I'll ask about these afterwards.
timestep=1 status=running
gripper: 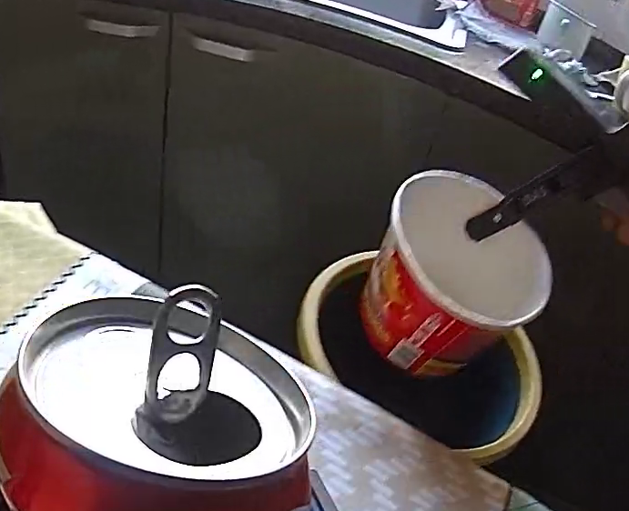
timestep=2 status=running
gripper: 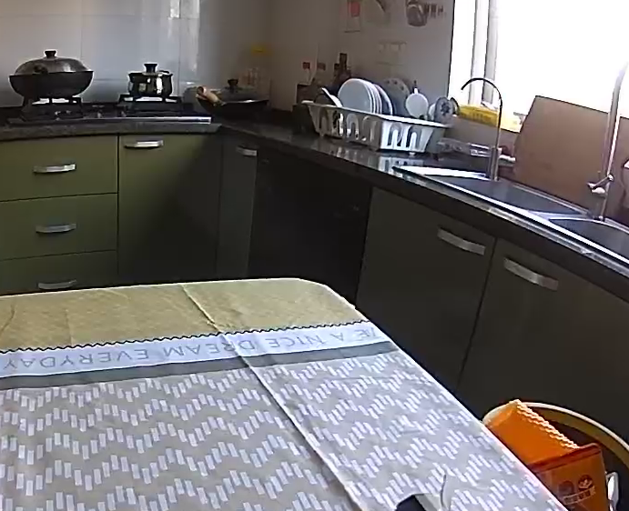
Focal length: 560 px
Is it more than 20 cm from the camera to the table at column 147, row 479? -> Yes
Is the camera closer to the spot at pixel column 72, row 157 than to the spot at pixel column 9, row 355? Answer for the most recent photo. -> No
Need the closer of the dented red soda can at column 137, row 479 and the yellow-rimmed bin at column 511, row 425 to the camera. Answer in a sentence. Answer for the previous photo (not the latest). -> The dented red soda can is in front.
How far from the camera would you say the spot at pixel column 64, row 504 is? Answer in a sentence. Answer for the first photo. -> It's 7.6 cm away.
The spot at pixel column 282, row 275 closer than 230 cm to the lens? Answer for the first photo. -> Yes
